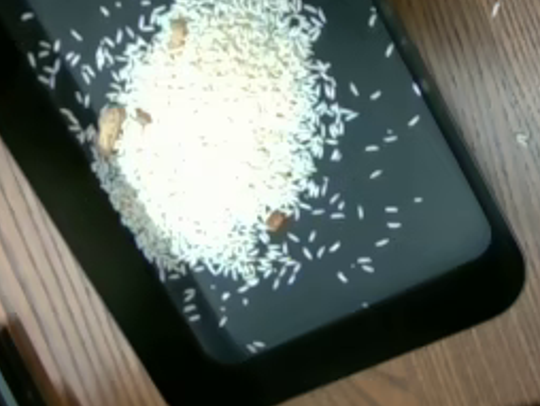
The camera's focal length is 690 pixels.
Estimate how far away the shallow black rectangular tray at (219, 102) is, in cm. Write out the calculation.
Physical span ≈ 19.1 cm
Endpoints: (47, 206), (384, 4)
Span in the image = √((384 - 47)² + (206 - 4)²) = 393 px
Distance from the camera = focal length · physical span / span in the image = 690 · 19.1 / 393 = 33.5 cm
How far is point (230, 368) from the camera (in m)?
0.372
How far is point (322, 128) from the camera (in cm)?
33.4
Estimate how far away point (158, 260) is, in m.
0.366
